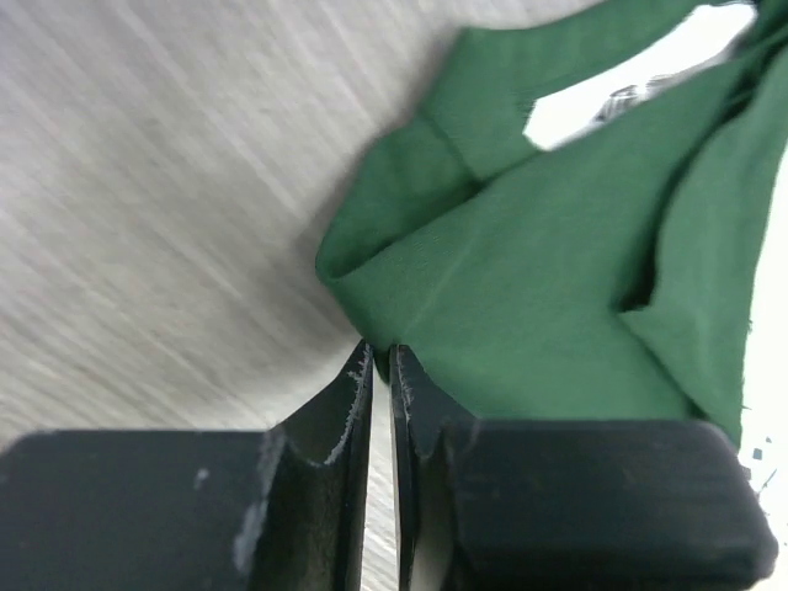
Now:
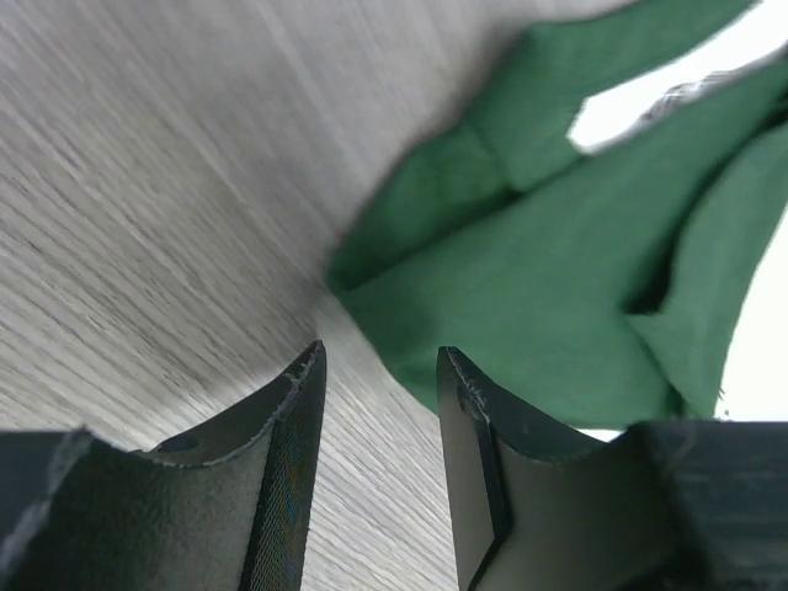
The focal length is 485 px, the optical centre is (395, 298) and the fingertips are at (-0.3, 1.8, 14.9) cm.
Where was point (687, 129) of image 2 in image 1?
[643, 128]
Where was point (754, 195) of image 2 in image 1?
[730, 190]
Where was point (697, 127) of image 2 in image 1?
[653, 126]
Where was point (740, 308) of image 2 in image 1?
[749, 312]
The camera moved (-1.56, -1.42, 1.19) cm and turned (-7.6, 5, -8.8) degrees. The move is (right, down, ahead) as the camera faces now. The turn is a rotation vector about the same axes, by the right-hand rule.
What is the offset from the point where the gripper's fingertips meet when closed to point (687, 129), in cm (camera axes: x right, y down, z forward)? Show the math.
In image 1: (643, 128)
Lens distortion: small
Without the rotation = (643, 128) rotated by (7.6, -5, 8.8) degrees = (631, 99)
Shift in x = 631 - 687 = -56 px
Pixels from centre = 631 - 395 = 236 px
Depth = (focal length * move right - pixels from centre * move ahead) / shift = (485 * (-1.56) - 236 * 1.19) / (-56) = (-756.6 - 280.84) / (-56) = -1037.44 / (-56) = 18.5 cm
Right of the camera ≈ 11.3 cm
Down from the camera ≈ -6.5 cm
Offset = (right, down, depth) - fingertips = (11.3, -6.5, 18.5) - (-0.3, 1.8, 14.9) = (11.6, -8.3, 3.6) cm
If I closed now, would that point be between the fingertips? no
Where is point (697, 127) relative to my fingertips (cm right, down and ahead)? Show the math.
In image 1: (653, 126)
Lens distortion: small
Without the rotation = (653, 126) rotated by (7.6, -5, 8.8) degrees = (640, 99)
Shift in x = 640 - 697 = -57 px
Pixels from centre = 640 - 395 = 245 px
Depth = (focal length * move right - pixels from centre * move ahead) / shift = (485 * (-1.56) - 245 * 1.19) / (-57) = (-756.6 - 291.55) / (-57) = -1048.15 / (-57) = 18.4 cm
Right of the camera ≈ 11.6 cm
Down from the camera ≈ -6.6 cm
Offset = (right, down, depth) - fingertips = (11.6, -6.6, 18.4) - (-0.3, 1.8, 14.9) = (11.9, -8.4, 3.5) cm
If I closed now, would that point be between the fingertips? no
